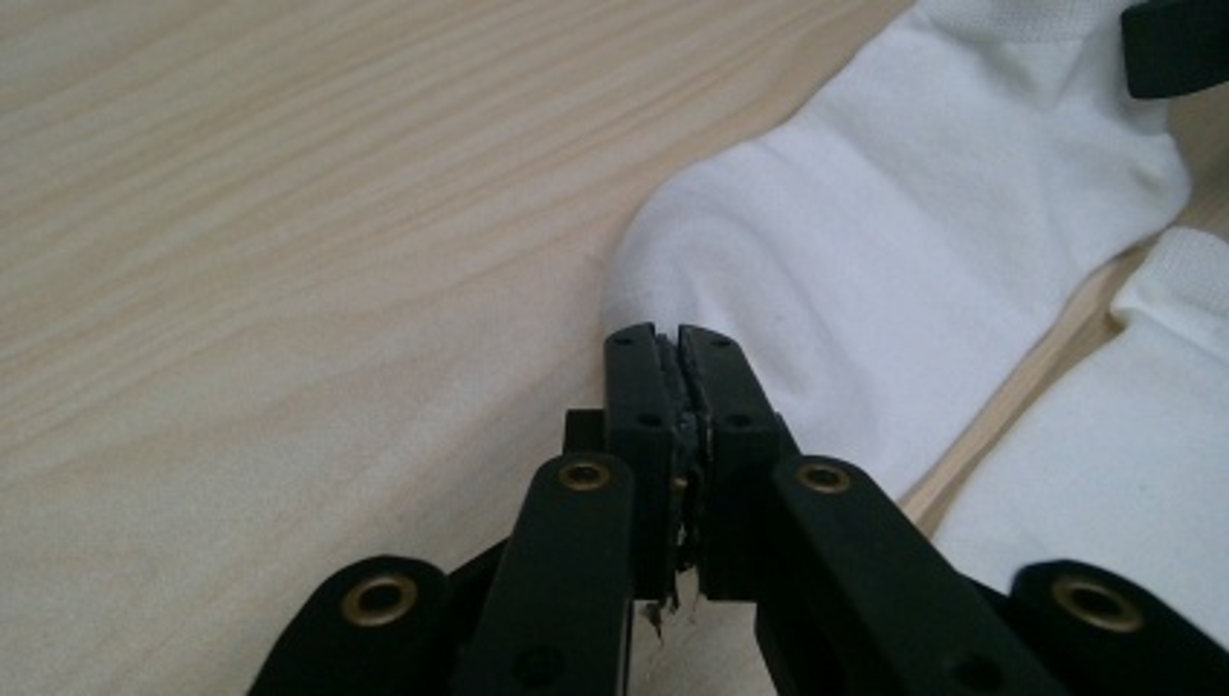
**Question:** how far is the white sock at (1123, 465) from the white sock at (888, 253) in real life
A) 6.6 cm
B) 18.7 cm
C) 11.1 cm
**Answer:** A) 6.6 cm

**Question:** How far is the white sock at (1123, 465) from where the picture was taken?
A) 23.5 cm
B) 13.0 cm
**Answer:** B) 13.0 cm

